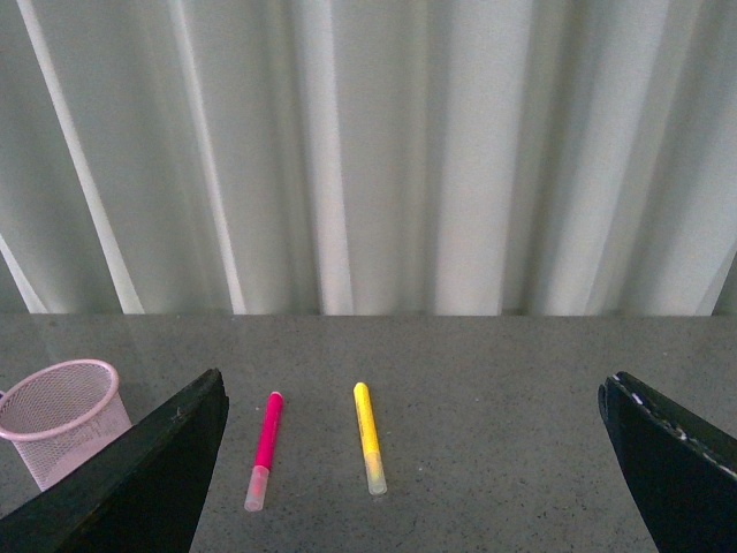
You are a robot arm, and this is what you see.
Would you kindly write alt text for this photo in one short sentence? A robot gripper faces two marker-like sticks and a mesh basket on a dark surface in front of a curtain.
Along the viewing direction, how far away is the pink pen @ (264, 451), in cm? Tell me briefly. The depth is 42.9 cm.
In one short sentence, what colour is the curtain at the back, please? The curtain is light grey.
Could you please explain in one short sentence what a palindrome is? A palindrome is a word or phrase that reads the same forwards and backwards, such as "level".
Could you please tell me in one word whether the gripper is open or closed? Open
What depth does the camera see the surface at (641, 505) at, in cm? Tell me briefly. 8.6 cm.
